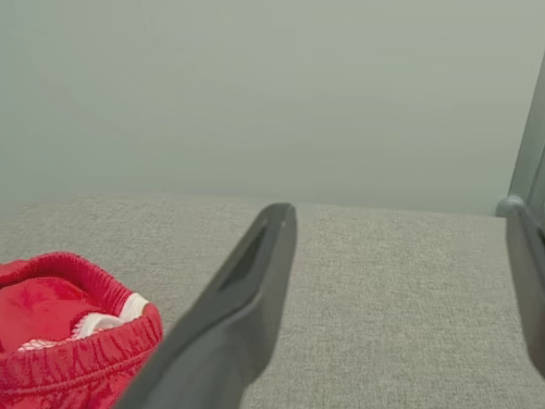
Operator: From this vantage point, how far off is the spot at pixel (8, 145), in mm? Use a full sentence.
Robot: The spot at pixel (8, 145) sits 772 millimeters from the camera.
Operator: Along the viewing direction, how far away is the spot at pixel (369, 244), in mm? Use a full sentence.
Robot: Looking through the camera, the spot at pixel (369, 244) is about 373 millimeters away.
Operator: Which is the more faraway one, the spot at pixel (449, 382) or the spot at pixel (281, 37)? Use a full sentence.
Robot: Comparing the spot at pixel (449, 382) with the spot at pixel (281, 37), the object at greater depth is the spot at pixel (281, 37).
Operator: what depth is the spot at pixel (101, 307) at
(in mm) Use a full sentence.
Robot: In this image, the depth of the spot at pixel (101, 307) is roughly 289 millimeters.
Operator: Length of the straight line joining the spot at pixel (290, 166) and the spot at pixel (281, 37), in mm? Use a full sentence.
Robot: In the real scene, the spot at pixel (290, 166) and the spot at pixel (281, 37) are separated by 171 millimeters, point to point.
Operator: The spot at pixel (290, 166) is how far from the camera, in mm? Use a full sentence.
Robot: The estimated depth of the spot at pixel (290, 166) from the camera is 724 millimeters.
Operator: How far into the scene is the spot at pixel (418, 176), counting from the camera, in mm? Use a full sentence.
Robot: The distance from the camera to the spot at pixel (418, 176) is 702 millimeters.
